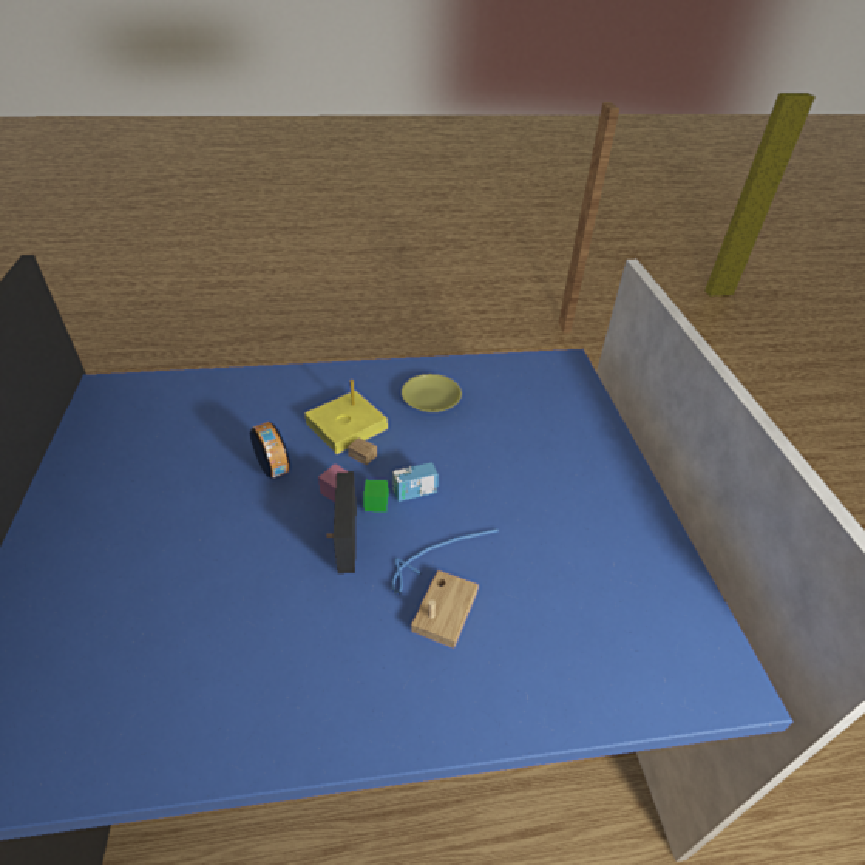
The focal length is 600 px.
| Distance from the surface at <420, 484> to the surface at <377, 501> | 0.072 meters |
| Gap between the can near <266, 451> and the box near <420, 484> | 0.162 meters |
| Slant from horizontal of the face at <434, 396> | 1 degree |
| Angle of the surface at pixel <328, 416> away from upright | 89 degrees |
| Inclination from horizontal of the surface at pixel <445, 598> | 0 degrees |
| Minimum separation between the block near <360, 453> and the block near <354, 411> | 0.008 meters |
